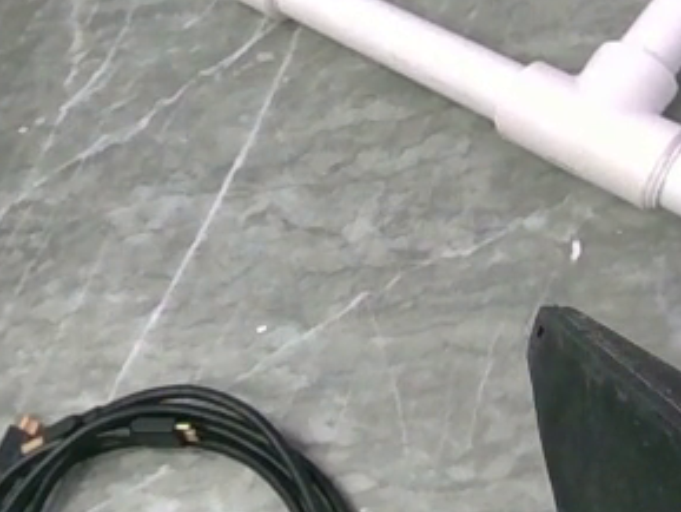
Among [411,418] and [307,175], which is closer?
[411,418]

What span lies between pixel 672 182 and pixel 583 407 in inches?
10.35

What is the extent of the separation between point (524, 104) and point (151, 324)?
0.181 metres

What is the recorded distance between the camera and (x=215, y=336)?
1.409 feet

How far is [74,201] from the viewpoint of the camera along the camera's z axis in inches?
18.90

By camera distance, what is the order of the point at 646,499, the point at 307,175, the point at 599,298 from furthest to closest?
the point at 307,175 → the point at 599,298 → the point at 646,499

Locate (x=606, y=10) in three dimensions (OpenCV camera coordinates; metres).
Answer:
(0.112, -0.104, 0.437)

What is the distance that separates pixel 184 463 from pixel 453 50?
199mm

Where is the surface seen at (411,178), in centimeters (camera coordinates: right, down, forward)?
(2.9, -3.3, 43.2)

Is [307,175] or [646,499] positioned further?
[307,175]

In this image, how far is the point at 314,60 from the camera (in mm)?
471

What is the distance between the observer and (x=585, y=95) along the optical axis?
1.275 ft

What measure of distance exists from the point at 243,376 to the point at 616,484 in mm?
311

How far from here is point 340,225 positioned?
0.433 meters

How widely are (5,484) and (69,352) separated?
0.063m

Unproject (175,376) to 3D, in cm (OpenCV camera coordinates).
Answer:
(-7.0, 5.0, 42.7)

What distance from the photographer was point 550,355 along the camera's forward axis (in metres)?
0.142

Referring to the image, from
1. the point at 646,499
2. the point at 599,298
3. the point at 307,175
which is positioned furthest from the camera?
the point at 307,175

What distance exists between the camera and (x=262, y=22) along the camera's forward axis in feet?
1.606

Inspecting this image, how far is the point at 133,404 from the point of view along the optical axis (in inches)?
16.21

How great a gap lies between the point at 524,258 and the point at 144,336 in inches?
6.41

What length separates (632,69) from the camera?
38.7 cm
